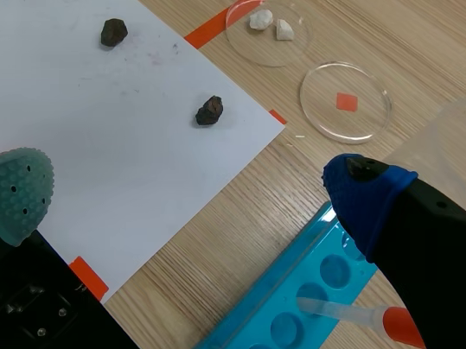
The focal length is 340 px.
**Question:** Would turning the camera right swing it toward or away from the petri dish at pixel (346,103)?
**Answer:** Toward

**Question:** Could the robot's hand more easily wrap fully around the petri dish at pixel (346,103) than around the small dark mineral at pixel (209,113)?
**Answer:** No

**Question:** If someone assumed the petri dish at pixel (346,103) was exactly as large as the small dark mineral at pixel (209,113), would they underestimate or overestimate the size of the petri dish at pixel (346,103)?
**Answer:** Underestimate

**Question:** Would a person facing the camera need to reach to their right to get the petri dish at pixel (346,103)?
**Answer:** No

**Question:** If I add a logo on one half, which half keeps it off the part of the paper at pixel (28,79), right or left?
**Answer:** Right

